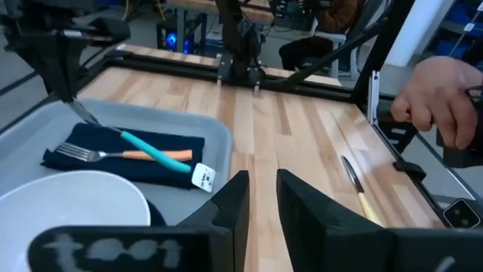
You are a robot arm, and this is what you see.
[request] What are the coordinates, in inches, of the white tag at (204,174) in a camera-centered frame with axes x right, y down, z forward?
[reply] -2.5, 2.3, 15.5
